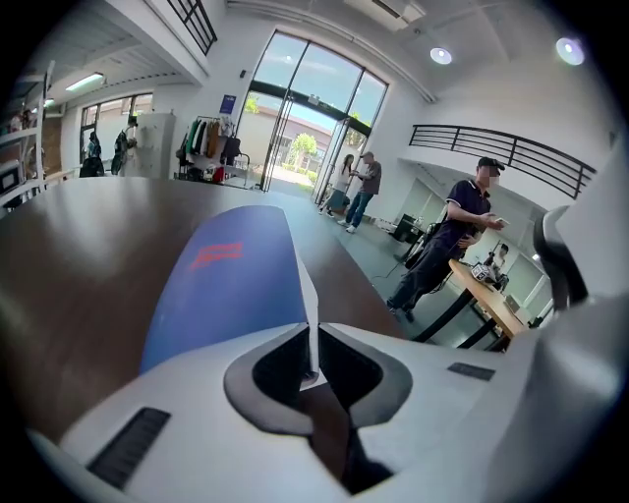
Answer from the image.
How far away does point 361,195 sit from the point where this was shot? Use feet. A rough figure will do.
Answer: About 9 ft.
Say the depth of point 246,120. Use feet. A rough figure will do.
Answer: About 9 ft.
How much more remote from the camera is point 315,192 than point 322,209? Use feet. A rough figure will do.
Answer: About 2 ft.
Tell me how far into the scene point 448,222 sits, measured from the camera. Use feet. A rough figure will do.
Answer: About 3 ft.
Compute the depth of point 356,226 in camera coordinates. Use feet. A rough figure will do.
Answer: About 10 ft.
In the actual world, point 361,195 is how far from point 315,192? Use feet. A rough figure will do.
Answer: About 5 ft.
